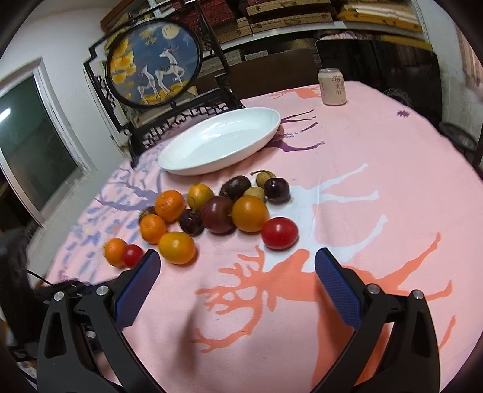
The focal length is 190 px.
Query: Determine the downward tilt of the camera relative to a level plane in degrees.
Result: 39 deg
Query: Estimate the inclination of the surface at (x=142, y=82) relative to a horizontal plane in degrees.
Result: 89 deg
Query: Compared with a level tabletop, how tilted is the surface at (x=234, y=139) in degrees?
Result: 2 deg
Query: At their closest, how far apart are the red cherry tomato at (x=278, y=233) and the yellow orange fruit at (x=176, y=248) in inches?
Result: 3 in
